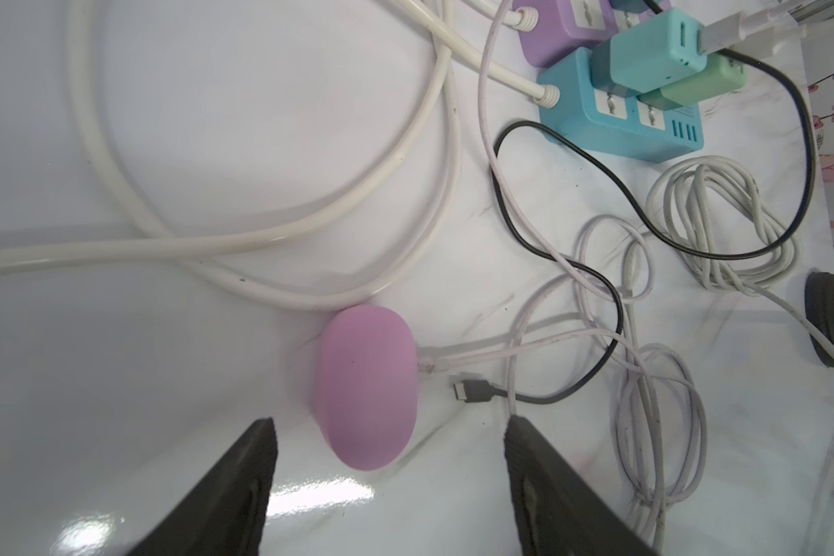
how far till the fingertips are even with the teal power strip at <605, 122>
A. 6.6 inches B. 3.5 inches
A
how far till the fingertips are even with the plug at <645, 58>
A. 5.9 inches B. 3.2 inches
A
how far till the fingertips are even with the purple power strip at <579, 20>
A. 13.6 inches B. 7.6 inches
B
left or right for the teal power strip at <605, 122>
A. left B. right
B
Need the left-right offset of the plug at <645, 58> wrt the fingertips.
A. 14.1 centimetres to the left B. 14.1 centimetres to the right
B
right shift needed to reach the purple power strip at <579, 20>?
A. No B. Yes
B
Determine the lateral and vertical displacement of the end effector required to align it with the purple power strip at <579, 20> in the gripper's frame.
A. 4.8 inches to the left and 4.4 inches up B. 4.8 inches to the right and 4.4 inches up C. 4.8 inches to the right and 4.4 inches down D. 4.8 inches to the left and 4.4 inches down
B
